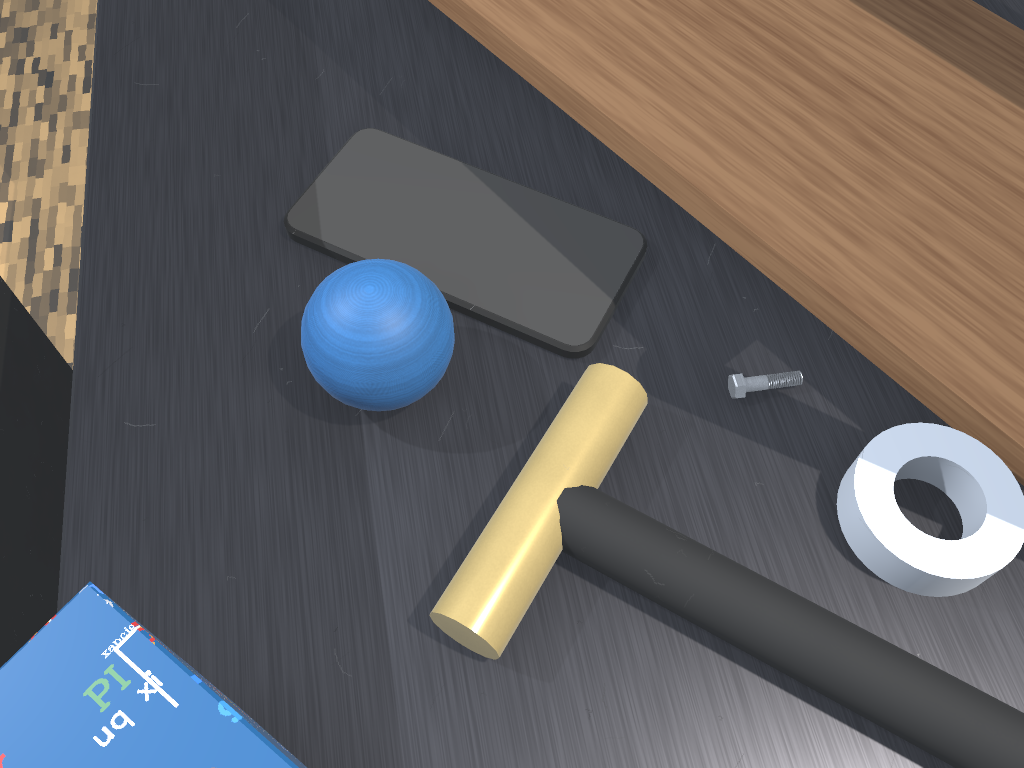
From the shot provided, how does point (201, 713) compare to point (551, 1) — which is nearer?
point (201, 713)

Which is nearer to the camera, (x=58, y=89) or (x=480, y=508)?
(x=480, y=508)

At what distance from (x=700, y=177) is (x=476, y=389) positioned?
139mm

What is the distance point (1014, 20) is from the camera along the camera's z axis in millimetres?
480

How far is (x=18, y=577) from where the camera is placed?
2.914ft

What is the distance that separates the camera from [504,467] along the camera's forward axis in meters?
0.34

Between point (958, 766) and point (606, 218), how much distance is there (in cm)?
24.3

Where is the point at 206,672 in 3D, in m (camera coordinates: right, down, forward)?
(-0.102, 0.096, 0.300)

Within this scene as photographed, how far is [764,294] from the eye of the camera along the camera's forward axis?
1.259 feet

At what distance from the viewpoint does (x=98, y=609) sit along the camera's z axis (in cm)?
18.4

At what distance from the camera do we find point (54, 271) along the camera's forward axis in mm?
1283

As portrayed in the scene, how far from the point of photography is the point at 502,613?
287 mm

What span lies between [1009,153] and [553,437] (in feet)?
0.84

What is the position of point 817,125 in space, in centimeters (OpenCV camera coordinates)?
(14.0, -11.9, 41.3)

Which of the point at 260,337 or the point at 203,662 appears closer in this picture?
the point at 203,662

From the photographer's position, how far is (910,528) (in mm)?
309

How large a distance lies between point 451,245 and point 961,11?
29.4 centimetres
